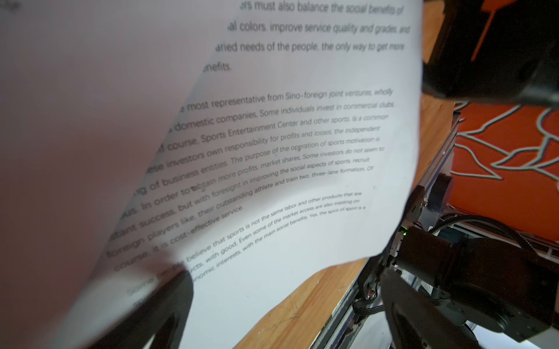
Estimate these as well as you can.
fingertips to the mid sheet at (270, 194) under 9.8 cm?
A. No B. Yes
B.
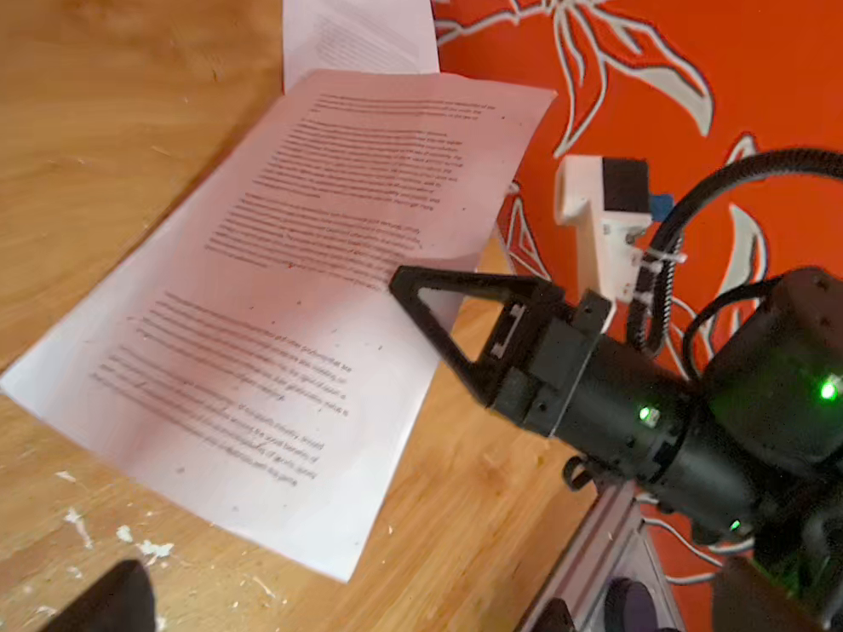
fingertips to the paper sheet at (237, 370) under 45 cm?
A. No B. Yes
B.
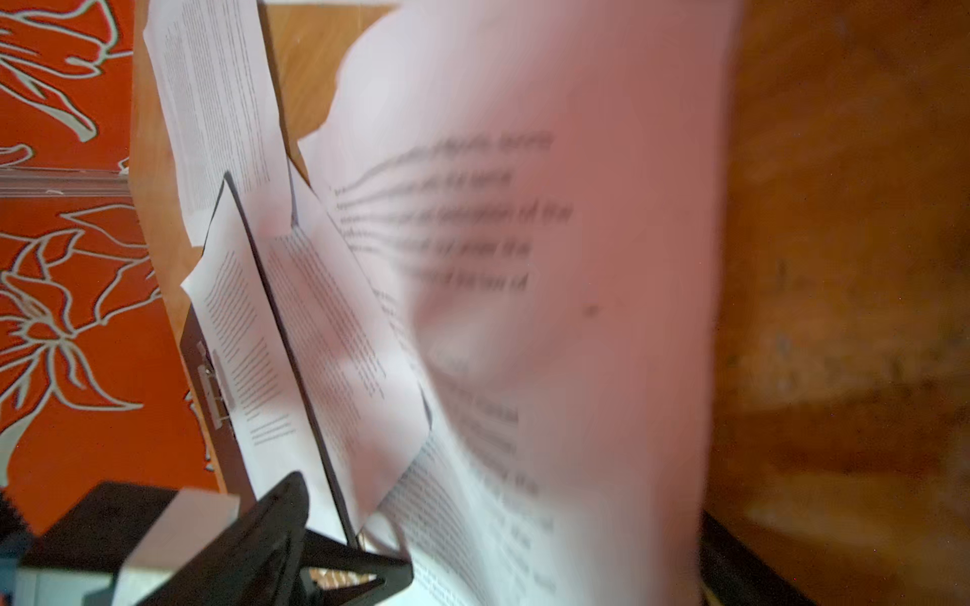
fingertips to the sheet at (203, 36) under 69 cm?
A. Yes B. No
A.
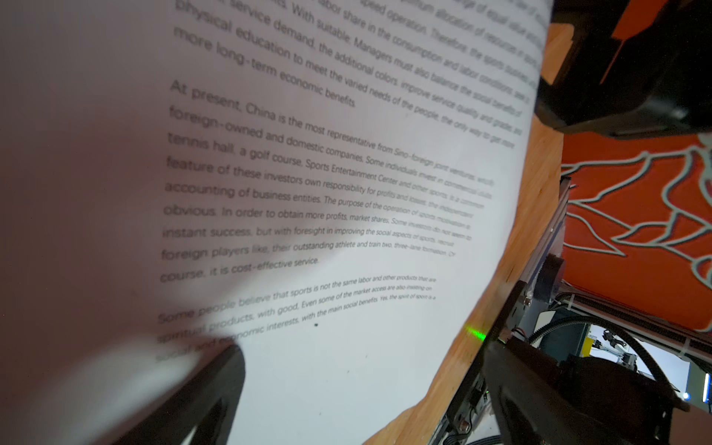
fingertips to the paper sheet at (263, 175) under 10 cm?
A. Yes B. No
A.
